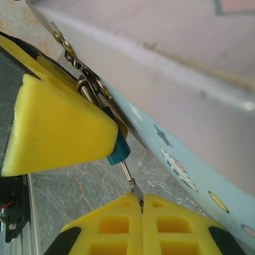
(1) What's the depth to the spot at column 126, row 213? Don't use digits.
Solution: Seven centimetres
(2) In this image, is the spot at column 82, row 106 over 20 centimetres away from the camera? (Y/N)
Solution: N
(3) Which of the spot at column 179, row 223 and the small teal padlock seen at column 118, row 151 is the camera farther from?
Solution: The small teal padlock seen at column 118, row 151
